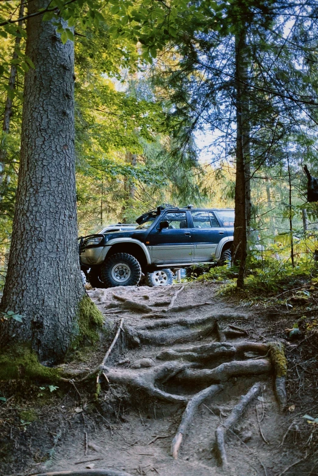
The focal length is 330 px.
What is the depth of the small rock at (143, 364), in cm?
378.1
